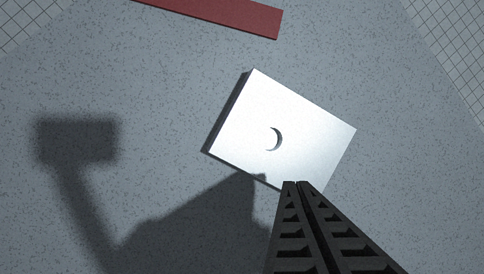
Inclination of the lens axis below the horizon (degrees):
80°
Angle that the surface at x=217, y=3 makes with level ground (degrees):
0°
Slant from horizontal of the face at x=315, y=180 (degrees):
0°
